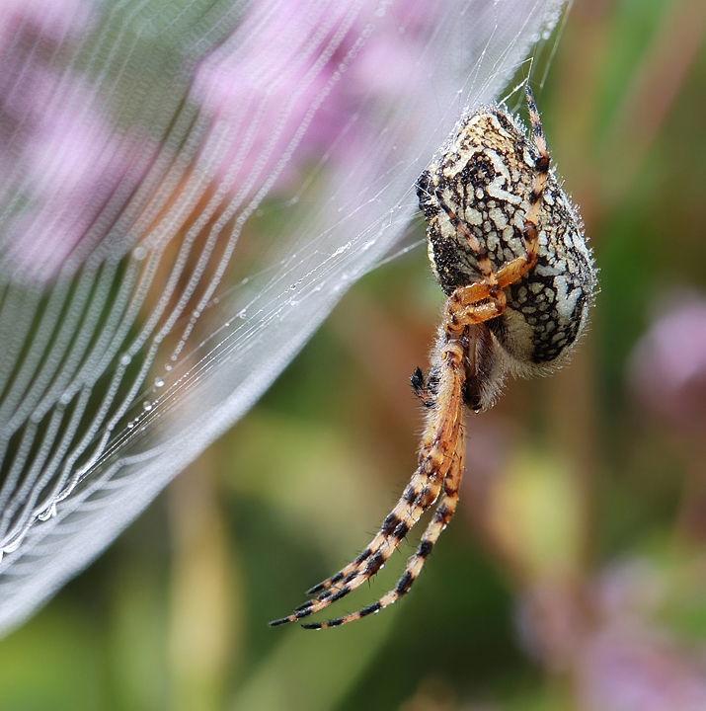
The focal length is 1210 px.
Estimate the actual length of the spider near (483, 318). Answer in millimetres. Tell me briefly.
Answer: Around 25 mm, longest side.
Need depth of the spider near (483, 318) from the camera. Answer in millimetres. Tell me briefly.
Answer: 56 mm or so.
